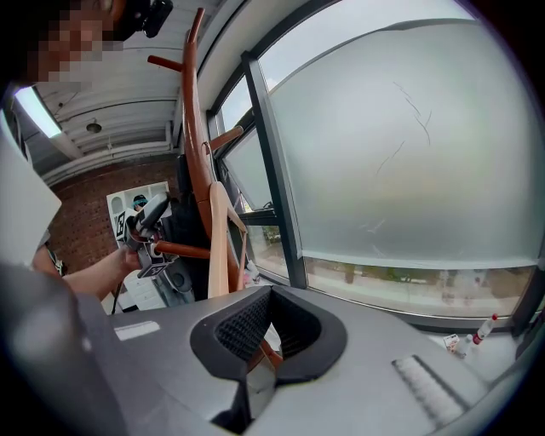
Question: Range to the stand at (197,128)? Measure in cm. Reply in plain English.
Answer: The picture puts the stand at (197,128) at a depth of 17.4 cm.

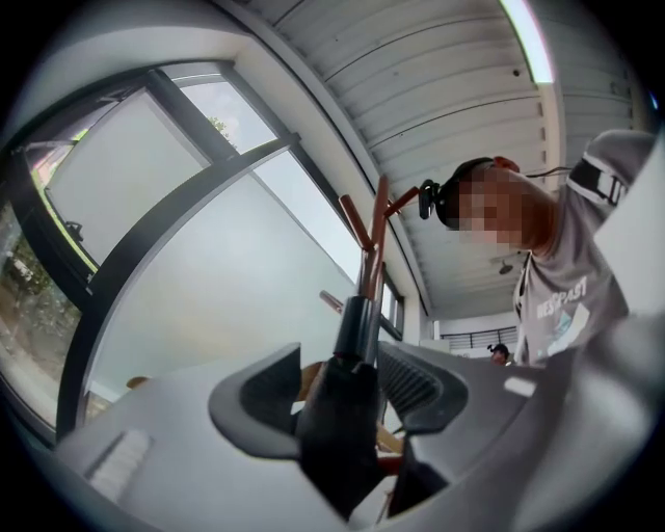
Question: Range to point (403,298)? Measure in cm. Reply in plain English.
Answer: The picture puts point (403,298) at a depth of 248.8 cm.

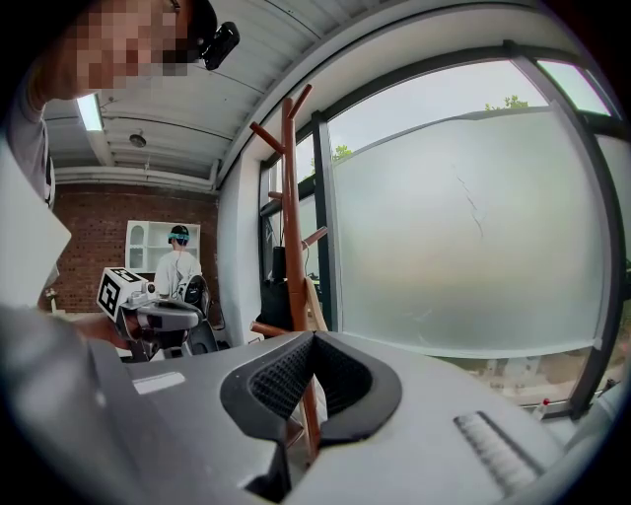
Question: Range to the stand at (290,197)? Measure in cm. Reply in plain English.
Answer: The picture puts the stand at (290,197) at a depth of 28.2 cm.

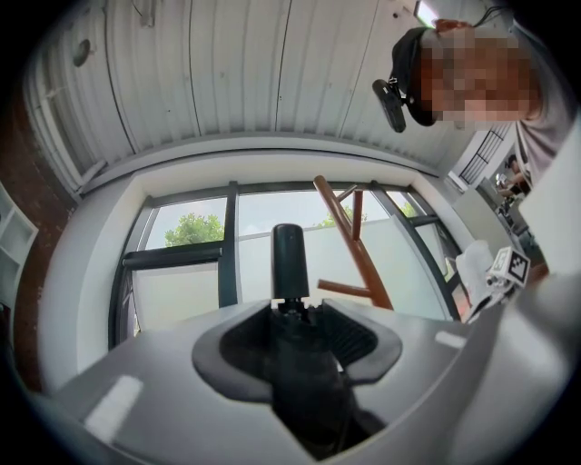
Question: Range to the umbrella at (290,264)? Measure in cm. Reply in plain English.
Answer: The picture puts the umbrella at (290,264) at a depth of 10.6 cm.

